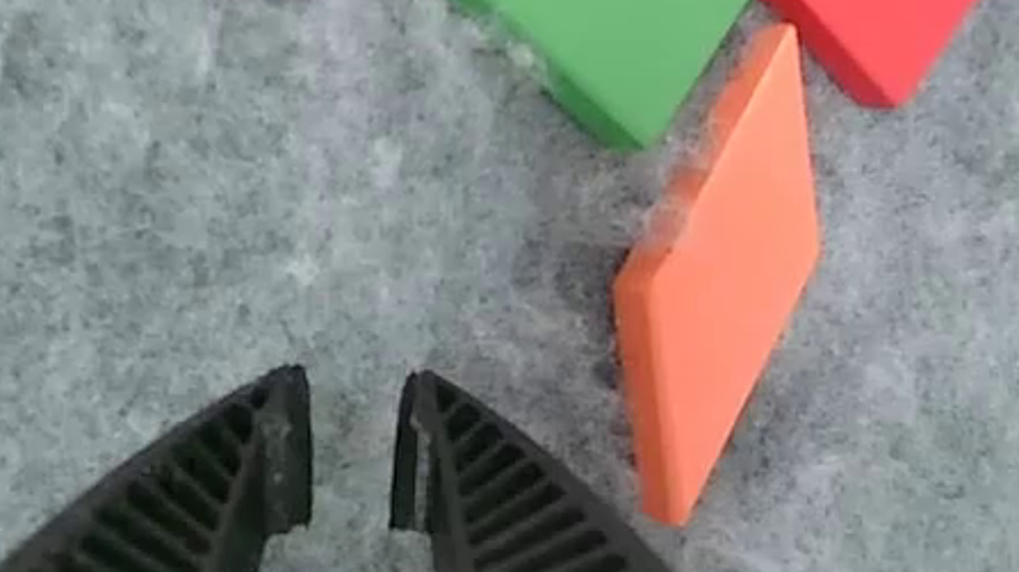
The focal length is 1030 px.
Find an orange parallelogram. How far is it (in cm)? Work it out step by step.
Pixel: (716, 274)
Endpoints: (643, 231), (793, 308)
Size in pixels = √((793 − 643)² + (308 − 231)²) = 169 px
True size ≈ 2.5 cm
Depth = focal length × true size ÷ size in pixels = 1030 × 2.5 ÷ 169 = 15.2 cm
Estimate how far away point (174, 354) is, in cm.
12.4
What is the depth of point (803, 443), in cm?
15.7
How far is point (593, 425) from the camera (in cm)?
14.4
